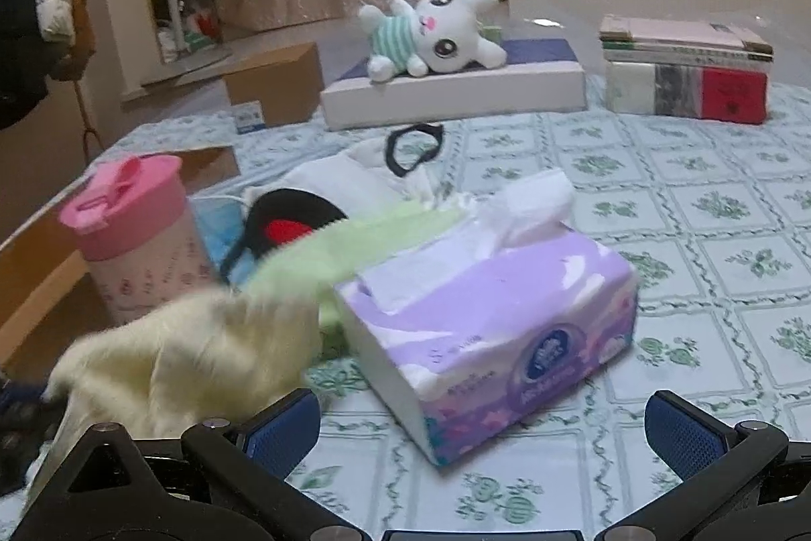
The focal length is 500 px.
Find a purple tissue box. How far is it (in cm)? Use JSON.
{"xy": [503, 338], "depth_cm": 21.6}
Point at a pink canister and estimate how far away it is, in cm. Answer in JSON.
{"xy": [131, 220], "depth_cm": 23.1}
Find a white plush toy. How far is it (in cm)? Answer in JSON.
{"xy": [433, 35], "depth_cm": 59.2}
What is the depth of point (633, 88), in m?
0.608
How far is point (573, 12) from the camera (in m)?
1.330
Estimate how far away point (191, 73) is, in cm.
143.7
